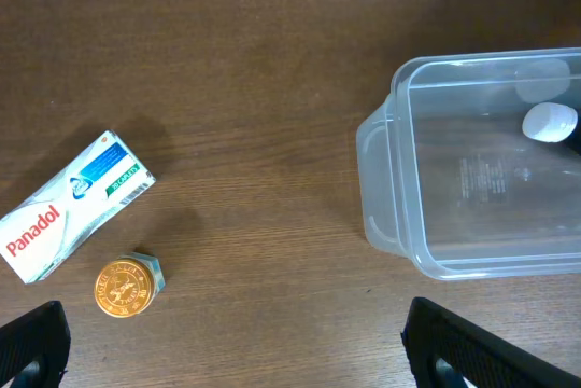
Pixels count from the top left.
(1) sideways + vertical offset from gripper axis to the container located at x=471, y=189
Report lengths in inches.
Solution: 8.0in right, 2.2in down
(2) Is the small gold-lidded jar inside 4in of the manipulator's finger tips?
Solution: no
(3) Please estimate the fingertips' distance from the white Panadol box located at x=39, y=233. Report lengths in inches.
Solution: 8.5in
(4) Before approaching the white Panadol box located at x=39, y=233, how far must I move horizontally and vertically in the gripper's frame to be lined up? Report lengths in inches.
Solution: 5.8in left, 2.6in down
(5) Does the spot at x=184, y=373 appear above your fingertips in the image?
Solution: no
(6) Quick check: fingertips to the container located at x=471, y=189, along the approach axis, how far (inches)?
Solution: 8.1in
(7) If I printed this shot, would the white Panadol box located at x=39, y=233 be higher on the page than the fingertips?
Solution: yes
